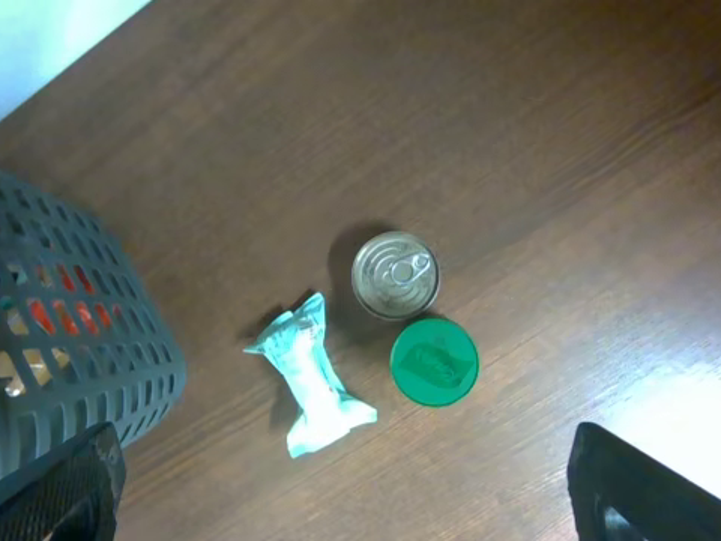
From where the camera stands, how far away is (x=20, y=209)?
344 mm

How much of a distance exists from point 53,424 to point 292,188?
0.290 metres

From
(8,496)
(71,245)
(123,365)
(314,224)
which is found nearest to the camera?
(8,496)

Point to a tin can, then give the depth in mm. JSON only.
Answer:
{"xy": [394, 275], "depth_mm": 423}

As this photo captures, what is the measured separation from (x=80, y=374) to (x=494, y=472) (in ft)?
1.118

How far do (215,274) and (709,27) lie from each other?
50.4 centimetres

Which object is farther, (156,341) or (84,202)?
(84,202)

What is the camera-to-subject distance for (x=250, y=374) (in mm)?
463

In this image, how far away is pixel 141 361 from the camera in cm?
38.0

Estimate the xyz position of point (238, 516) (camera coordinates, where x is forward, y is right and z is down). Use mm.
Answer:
(455, -116, 232)

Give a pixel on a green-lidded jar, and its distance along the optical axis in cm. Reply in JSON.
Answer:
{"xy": [434, 361], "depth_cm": 36.2}

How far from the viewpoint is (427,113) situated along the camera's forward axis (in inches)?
18.14

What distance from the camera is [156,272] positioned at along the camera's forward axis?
482mm

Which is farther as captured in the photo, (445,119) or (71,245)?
(445,119)

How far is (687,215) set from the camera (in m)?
0.427

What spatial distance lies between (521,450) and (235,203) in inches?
13.78

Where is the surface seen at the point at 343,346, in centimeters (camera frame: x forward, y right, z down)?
(45.5, -1.6, 7.1)

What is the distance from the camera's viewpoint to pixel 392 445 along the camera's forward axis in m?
0.443

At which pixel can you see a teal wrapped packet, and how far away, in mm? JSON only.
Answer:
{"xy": [311, 376], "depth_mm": 415}

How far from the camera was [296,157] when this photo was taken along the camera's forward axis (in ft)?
1.552
